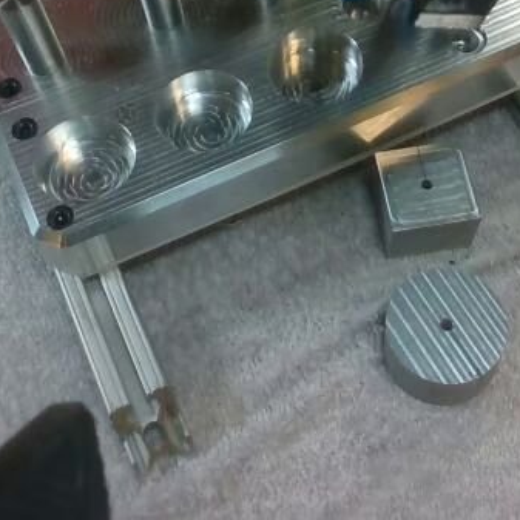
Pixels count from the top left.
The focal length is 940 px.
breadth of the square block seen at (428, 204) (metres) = 0.040
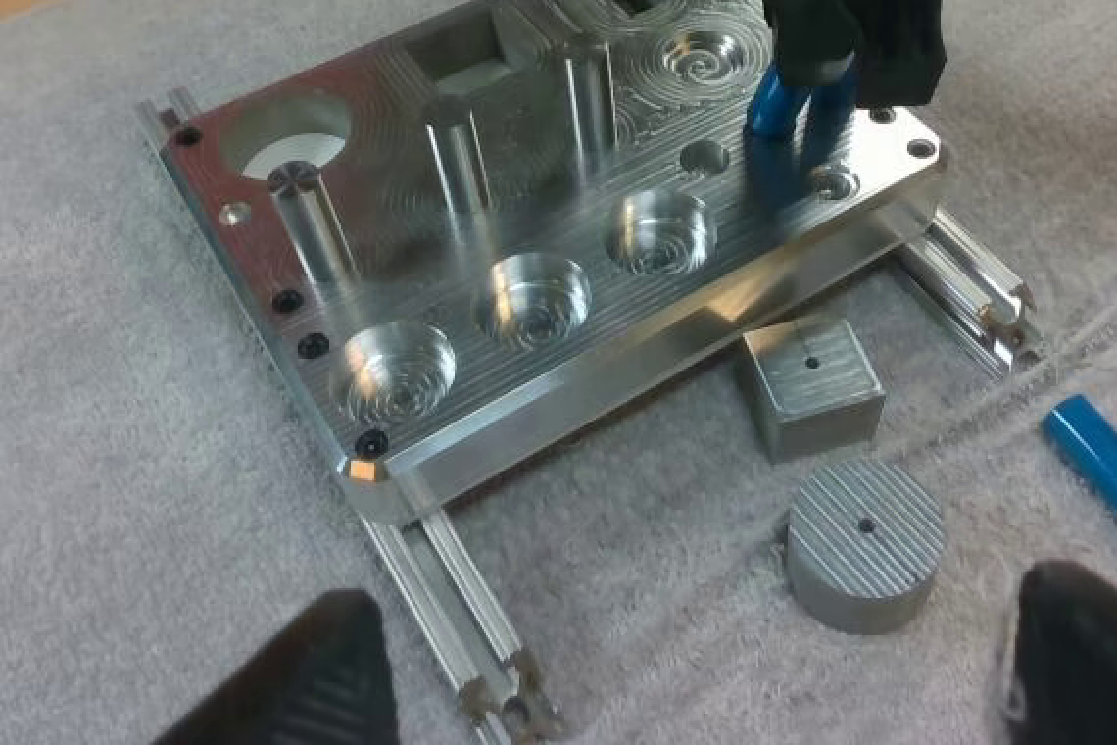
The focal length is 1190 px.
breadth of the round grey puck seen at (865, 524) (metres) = 0.047
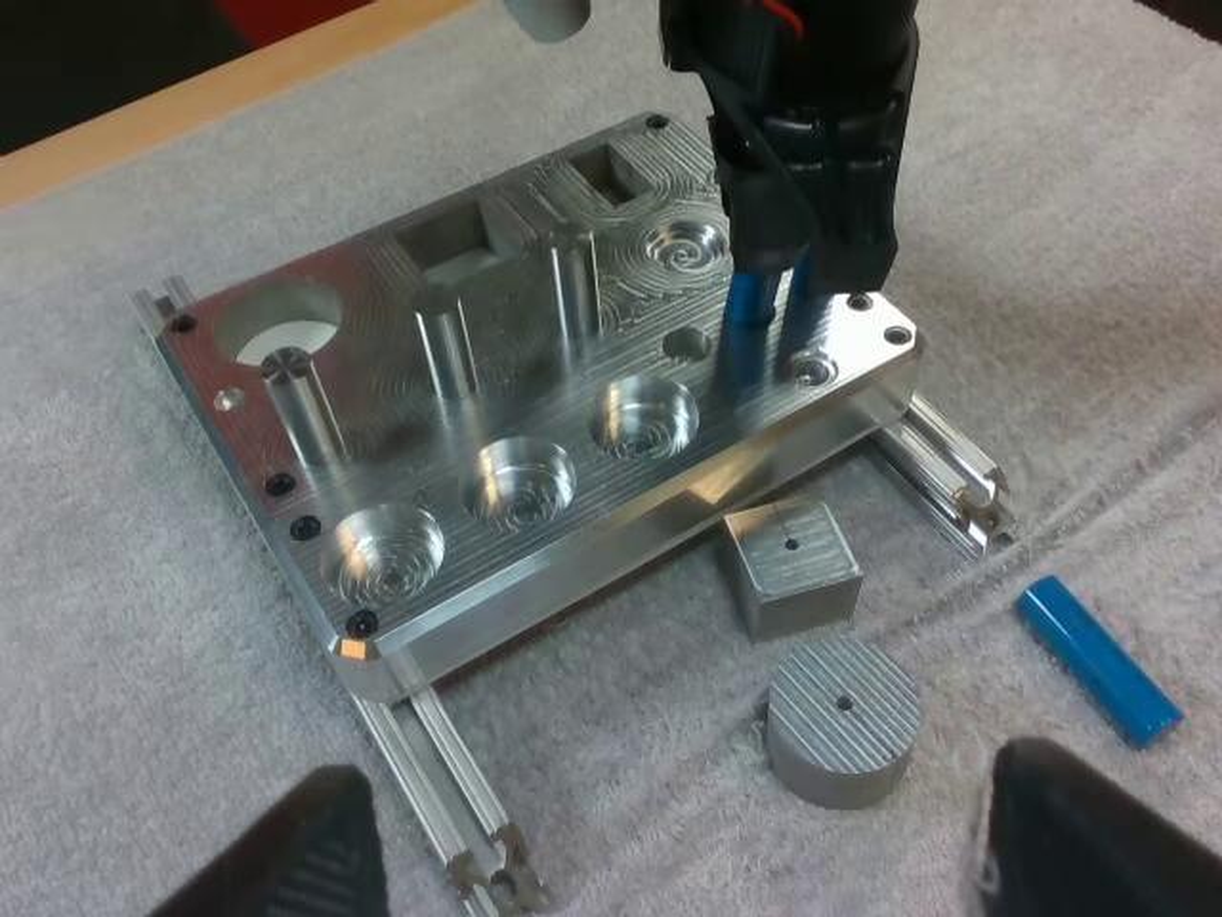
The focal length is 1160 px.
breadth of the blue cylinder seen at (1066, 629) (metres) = 0.018
